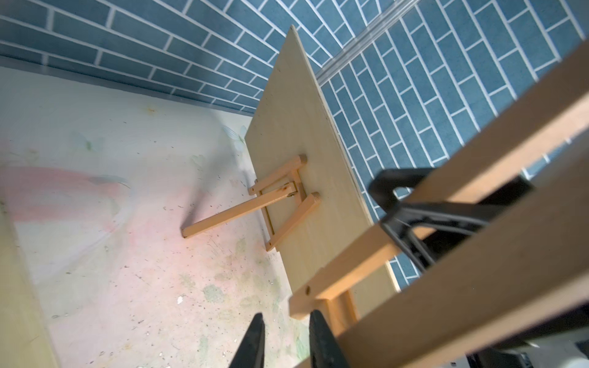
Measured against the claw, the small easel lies right.
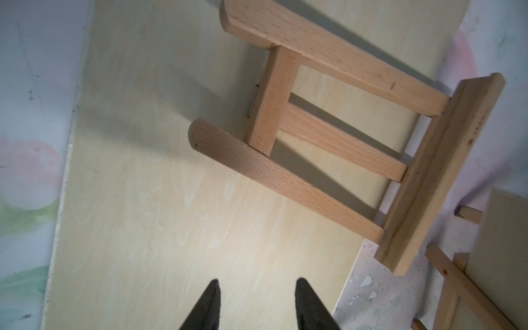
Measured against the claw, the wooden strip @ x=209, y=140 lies left.
